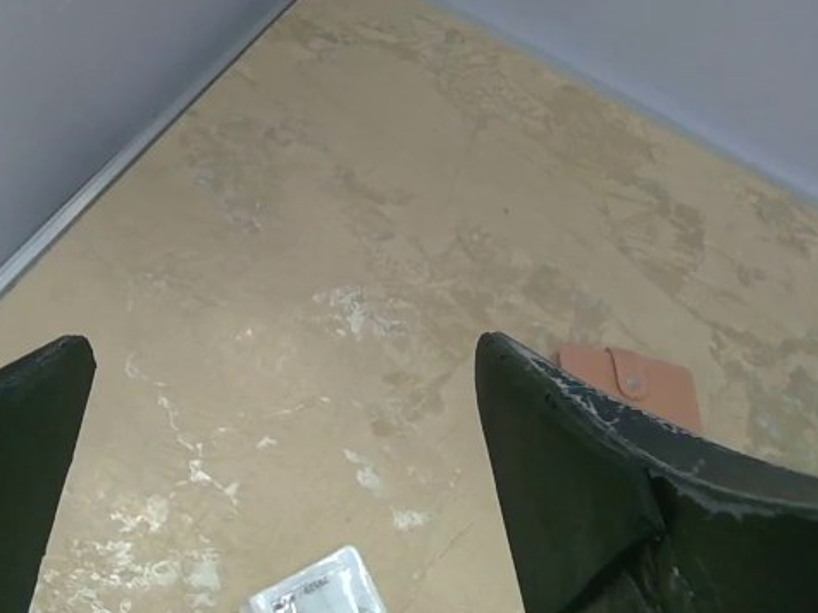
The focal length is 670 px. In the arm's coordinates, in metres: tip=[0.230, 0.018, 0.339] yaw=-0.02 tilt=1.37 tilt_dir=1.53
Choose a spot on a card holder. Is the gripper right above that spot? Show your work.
Card holder: at (629, 377)
Spot straight below the gripper: (243, 535)
Gap right in the image ≈ 0.275 m
Gap up in the image ≈ 0.107 m
Image right, in the arm's axes = (cos(yaw), sin(yaw)) = (cos(-0.02), sin(-0.02)) = (1.000, -0.020)
Image up, in the arm's axes = (-sin(yaw), cos(yaw)) = (0.020, 1.000)
Move = gap right × image right + gap up × image up = 0.275 × (1.000, -0.020) + 0.107 × (0.020, 1.000) = (0.277, 0.101) m
Target = tip + move = (0.230, 0.018) + (0.277, 0.101) = (0.507, 0.119) m
Distance to move = √(0.277² + 0.101²) = 0.295 m
Lined up (within 0.02 m)? 0.295 ≥ 0.02, so no
